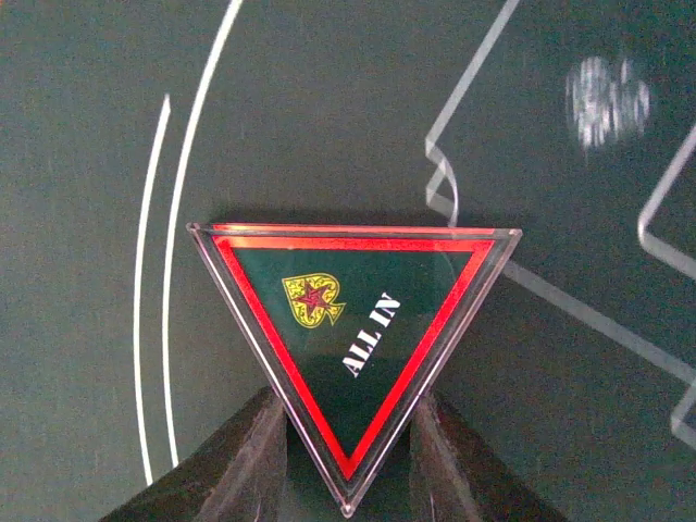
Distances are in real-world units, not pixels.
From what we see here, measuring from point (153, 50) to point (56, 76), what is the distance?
2.4cm

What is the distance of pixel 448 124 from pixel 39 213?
9.6cm

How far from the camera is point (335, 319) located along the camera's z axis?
3.52 inches

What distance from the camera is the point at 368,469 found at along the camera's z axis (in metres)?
0.090

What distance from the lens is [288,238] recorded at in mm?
90

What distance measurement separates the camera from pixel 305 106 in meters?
0.095

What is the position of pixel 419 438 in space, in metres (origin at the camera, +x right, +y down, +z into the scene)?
(0.014, 0.035, 0.082)

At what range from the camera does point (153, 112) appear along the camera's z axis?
0.318 feet

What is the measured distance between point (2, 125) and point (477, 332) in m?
0.119

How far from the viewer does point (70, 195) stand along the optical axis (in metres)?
0.098

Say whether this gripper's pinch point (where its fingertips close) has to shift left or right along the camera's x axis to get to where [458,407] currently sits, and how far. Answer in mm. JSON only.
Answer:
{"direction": "right", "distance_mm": 23}

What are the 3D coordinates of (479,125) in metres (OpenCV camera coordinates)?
(0.029, -0.030, 0.094)

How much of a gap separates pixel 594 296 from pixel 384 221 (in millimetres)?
49

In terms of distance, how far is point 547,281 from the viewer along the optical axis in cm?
9.3

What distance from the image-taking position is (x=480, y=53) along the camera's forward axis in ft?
0.308

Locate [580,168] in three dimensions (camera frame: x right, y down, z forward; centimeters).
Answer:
(5.1, -2.0, 9.3)

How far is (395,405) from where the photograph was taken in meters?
0.089

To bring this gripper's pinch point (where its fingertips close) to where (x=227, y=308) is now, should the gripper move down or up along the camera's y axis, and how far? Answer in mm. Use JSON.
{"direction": "up", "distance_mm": 23}

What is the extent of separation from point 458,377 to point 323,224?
0.149 ft

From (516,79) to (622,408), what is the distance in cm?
7.6

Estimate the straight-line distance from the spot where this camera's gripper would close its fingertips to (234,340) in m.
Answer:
0.031

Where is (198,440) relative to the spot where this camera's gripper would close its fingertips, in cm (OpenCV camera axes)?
(-3.5, 0.7, 0.1)
